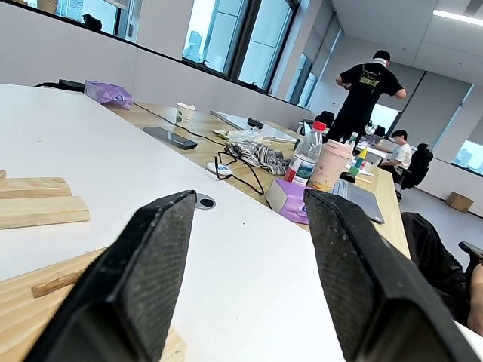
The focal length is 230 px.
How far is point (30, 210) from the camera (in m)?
0.285
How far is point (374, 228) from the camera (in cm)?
6.5
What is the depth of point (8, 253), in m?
0.228
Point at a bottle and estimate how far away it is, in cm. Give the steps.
Pixel: (309, 148)
Edge pixels: (295, 148), (318, 157)
Size in the image = sqrt((318 - 295)^2 + (157 - 148)^2) = 25 px
True size: about 6.2 cm
Depth = focal length * true size / size in the image = 230 * 6.2 / 25 = 57.0 cm
